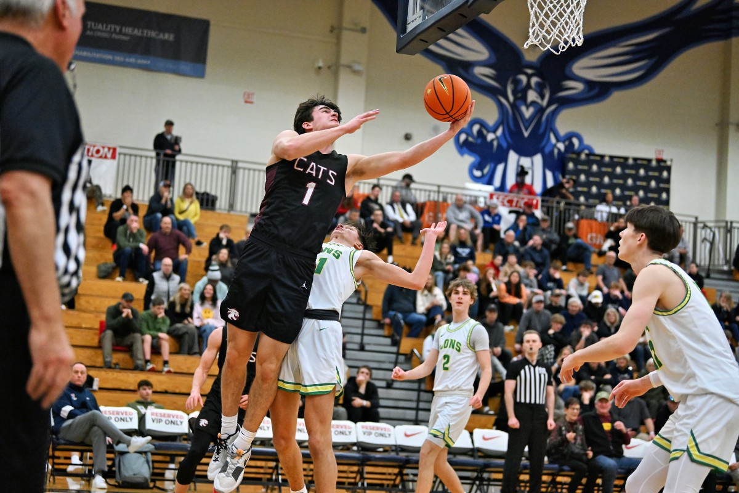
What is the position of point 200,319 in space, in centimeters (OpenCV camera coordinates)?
(-306, 132, 1434)

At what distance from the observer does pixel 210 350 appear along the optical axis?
731 centimetres

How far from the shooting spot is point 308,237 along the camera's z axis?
5.16m

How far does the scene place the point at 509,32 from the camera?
2425 centimetres

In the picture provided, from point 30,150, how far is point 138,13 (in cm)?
2033

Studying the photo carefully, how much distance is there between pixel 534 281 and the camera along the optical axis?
17547 mm

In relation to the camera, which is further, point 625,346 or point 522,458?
point 522,458

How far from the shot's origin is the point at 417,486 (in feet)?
27.7

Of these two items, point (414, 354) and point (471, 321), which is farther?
point (414, 354)

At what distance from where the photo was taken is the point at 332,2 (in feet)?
74.3

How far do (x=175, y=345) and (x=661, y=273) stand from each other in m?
11.1

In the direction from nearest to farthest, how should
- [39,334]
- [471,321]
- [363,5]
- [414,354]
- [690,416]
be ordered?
1. [39,334]
2. [690,416]
3. [471,321]
4. [414,354]
5. [363,5]

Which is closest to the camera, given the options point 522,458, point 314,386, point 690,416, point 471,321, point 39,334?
point 39,334

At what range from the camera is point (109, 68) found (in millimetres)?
20922

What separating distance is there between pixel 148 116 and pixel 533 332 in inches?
552

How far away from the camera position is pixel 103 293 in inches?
602

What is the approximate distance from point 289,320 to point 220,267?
34.7 feet

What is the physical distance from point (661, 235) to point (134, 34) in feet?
62.3

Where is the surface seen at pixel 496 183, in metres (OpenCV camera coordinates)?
(3.86, -1.92, 24.05)

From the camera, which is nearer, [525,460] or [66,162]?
[66,162]

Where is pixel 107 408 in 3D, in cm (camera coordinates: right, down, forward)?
(-357, 220, 1079)

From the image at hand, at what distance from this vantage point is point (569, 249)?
2025 cm

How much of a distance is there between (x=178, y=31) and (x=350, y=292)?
683 inches
